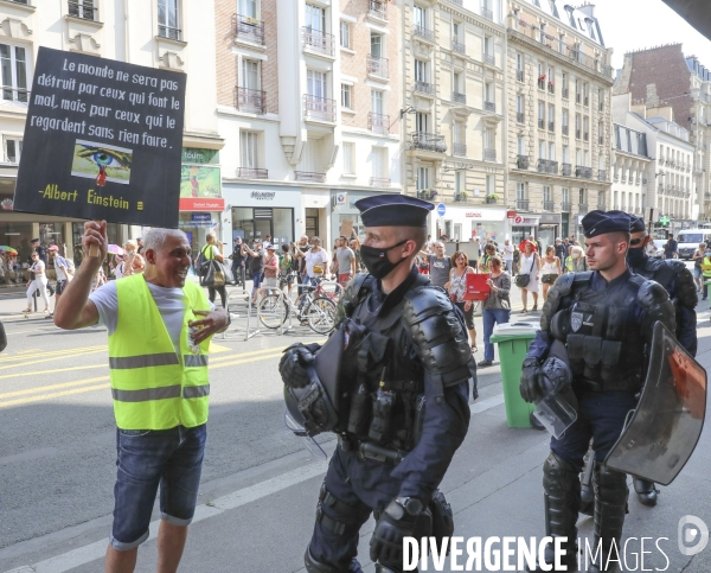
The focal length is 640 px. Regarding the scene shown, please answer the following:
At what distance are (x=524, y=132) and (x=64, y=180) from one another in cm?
4218

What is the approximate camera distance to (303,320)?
1208 centimetres

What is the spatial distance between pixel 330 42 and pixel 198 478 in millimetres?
27262

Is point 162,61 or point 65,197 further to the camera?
point 162,61

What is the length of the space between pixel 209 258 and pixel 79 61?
10039 millimetres

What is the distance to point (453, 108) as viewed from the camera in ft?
117

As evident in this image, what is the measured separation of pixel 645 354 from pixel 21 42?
69.2ft

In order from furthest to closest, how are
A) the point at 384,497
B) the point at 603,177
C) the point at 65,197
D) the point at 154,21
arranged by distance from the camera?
1. the point at 603,177
2. the point at 154,21
3. the point at 65,197
4. the point at 384,497

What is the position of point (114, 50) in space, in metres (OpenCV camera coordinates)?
(-7.93, -7.75, 21.11)

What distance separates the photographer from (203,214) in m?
24.1

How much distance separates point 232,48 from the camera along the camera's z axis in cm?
2492

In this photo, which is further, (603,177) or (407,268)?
(603,177)

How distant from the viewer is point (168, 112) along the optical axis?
3123 mm

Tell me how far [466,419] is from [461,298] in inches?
283

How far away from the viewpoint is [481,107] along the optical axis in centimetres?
3822

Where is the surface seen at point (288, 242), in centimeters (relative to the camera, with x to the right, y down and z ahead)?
(-286, -187, 2742)

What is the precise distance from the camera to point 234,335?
1166cm

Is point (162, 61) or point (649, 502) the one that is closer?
point (649, 502)

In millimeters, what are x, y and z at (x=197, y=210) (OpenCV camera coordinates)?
(-5824, -2792, 23641)

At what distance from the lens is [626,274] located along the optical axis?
11.0 feet

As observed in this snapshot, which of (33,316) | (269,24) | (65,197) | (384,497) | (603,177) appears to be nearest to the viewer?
(384,497)

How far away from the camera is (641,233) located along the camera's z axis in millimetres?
4406

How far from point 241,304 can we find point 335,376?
48.9 feet
